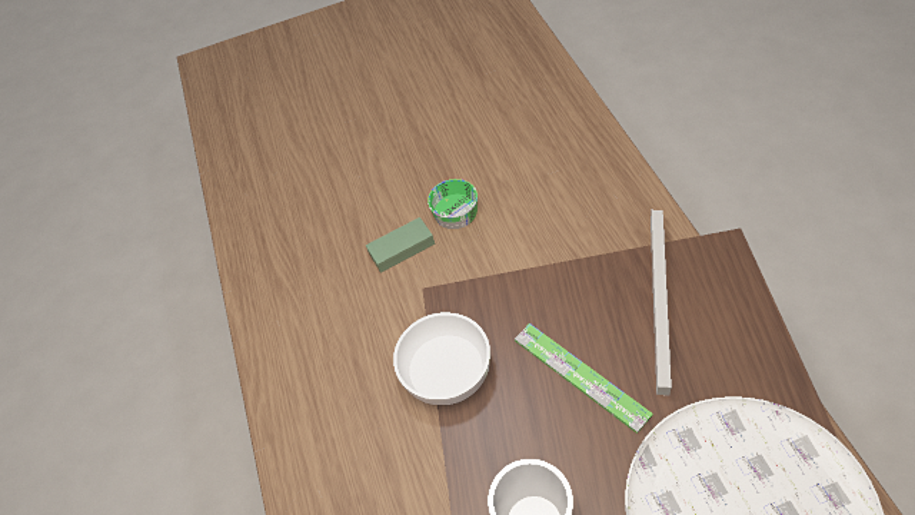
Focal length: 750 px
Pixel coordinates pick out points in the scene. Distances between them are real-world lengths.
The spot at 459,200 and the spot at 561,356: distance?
~29.1 cm
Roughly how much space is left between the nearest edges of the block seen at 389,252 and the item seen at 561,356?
~18.8 cm
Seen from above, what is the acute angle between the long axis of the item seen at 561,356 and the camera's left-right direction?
~44 deg
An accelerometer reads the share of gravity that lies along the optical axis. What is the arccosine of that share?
~36 deg
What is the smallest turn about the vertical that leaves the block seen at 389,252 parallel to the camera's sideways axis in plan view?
~29 deg
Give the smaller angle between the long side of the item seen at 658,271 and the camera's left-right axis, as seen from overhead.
~83 deg
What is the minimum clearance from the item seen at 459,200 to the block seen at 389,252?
~1.8 cm
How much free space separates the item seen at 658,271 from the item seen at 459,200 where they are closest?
~23.6 cm
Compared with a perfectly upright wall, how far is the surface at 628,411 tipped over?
~89 deg
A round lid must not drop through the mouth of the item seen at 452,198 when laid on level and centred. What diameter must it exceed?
~6.6 cm
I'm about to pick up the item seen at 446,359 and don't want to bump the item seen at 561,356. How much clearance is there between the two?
~3.9 cm
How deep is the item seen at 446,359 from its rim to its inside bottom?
~3.5 cm
